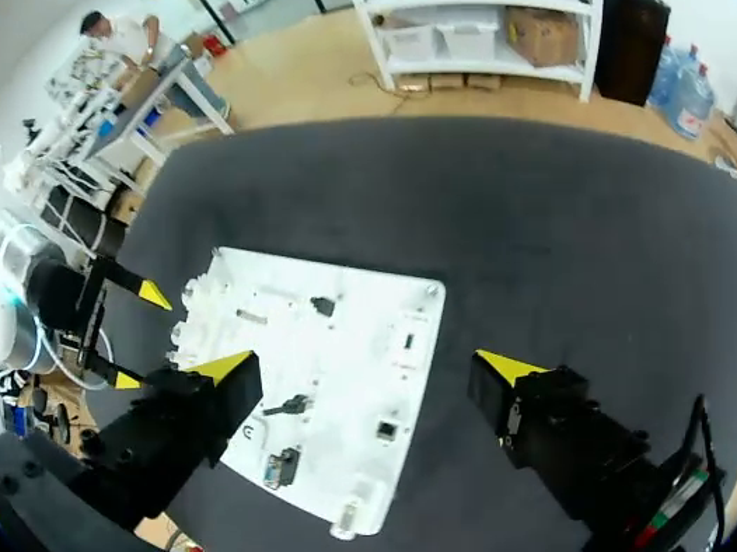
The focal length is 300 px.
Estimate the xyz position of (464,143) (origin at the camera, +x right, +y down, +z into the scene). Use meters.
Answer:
(0.110, -0.152, 0.305)

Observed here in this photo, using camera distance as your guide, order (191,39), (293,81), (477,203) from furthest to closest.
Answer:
(191,39)
(293,81)
(477,203)

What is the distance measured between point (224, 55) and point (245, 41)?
316mm

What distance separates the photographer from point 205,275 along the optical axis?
13.57 inches

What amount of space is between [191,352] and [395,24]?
1.501m

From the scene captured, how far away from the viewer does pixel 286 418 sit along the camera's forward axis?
256mm

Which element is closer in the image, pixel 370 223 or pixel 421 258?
pixel 421 258

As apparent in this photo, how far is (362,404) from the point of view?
0.785ft

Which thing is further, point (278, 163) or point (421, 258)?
point (278, 163)

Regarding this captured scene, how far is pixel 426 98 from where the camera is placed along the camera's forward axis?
49.79 inches

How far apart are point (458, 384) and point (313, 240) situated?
212 millimetres

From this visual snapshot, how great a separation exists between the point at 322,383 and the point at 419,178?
232 mm

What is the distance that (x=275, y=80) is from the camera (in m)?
1.786

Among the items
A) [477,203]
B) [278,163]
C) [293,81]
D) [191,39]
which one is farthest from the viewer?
[191,39]

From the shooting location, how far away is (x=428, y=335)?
8.75 inches

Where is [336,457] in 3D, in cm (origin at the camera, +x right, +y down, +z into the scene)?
(-2.9, 16.3, 22.9)

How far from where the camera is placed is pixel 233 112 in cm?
180.8

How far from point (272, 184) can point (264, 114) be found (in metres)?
1.654

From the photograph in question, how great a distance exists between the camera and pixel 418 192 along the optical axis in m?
0.302

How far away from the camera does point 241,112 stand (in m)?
1.759

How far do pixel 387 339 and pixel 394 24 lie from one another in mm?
1459

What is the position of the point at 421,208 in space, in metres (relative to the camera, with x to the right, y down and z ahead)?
(0.054, -0.069, 0.294)

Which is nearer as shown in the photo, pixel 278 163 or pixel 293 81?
pixel 278 163
